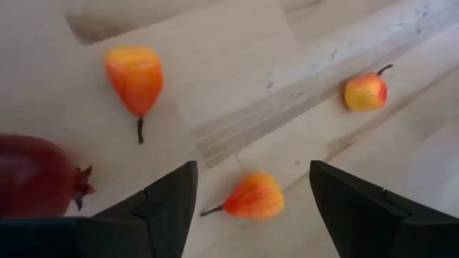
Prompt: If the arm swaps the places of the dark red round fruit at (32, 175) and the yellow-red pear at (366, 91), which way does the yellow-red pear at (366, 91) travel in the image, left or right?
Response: Left.

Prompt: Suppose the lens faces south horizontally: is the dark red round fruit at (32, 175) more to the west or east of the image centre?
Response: East.

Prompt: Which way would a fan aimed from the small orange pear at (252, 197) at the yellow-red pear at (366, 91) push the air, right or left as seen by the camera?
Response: Right.

